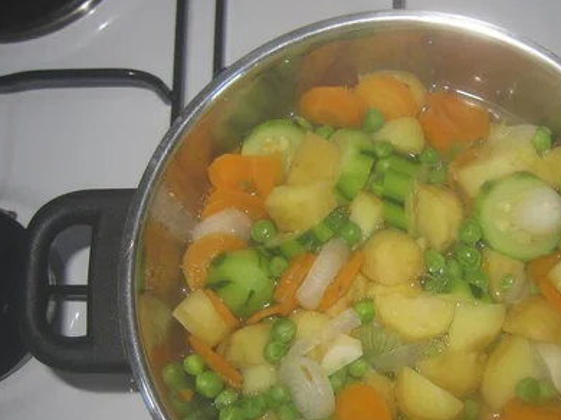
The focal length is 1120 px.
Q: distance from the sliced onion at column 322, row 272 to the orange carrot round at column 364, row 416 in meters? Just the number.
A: 0.073
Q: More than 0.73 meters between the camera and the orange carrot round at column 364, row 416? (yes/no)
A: no
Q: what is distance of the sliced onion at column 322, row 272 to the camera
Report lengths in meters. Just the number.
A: 0.545
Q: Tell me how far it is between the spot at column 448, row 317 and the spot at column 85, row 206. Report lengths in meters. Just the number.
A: 0.176
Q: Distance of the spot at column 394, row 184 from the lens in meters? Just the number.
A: 0.553
